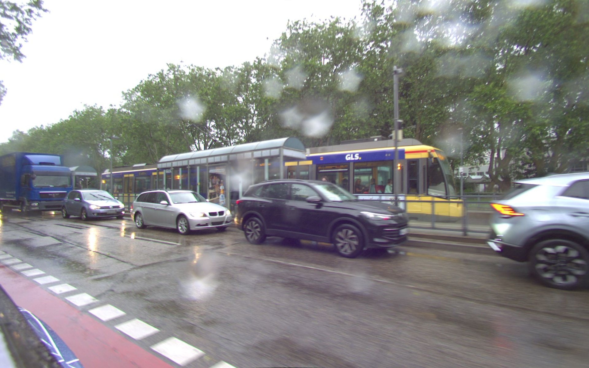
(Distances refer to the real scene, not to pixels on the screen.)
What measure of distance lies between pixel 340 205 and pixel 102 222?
1255cm

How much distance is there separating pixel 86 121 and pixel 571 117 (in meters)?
80.4

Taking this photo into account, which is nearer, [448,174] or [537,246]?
[537,246]

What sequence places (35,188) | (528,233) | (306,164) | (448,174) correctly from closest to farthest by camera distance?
1. (528,233)
2. (448,174)
3. (306,164)
4. (35,188)

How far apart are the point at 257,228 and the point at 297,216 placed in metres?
1.38

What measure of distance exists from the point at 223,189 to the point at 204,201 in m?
1.43

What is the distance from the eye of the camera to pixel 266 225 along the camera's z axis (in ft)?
24.9

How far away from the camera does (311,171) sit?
13.5 metres

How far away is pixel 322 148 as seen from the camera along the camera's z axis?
13.5 m

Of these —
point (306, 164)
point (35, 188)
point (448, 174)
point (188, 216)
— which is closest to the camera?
point (188, 216)

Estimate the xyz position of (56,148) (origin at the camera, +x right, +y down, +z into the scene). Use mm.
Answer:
(-52632, -7573, 68993)

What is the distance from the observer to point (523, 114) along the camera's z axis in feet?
70.9

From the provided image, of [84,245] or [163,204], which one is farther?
[163,204]

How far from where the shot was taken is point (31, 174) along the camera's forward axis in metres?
18.1

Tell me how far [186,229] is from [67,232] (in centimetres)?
503

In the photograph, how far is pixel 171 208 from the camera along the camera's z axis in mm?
9989

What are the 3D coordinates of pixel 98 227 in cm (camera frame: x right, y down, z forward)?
(-776, 174, 1241)

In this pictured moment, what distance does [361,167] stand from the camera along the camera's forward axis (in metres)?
14.8

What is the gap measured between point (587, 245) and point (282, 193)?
6.60 m

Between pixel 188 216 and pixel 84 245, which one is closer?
pixel 84 245

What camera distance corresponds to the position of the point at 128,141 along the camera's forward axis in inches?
2058

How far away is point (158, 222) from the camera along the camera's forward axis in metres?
10.4

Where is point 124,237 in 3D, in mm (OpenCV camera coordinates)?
(-5184, 1661, 9562)
